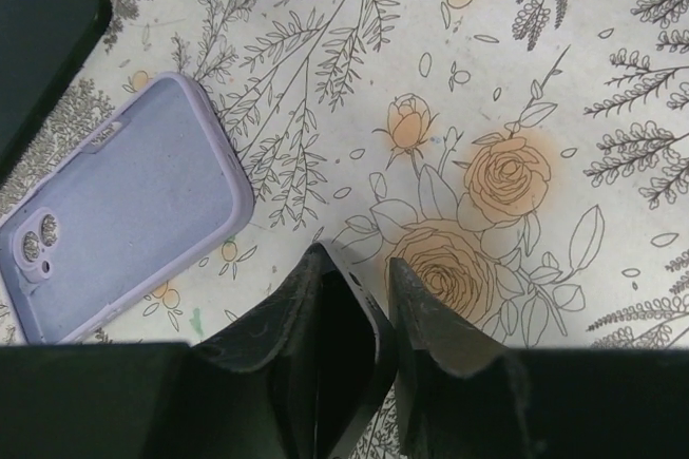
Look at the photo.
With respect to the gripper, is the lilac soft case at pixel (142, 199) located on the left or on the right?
My answer: left.
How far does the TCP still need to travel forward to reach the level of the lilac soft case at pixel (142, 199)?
Looks like 0.054 meters.
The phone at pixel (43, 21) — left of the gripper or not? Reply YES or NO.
YES.
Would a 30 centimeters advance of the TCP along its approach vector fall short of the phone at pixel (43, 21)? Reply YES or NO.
NO.
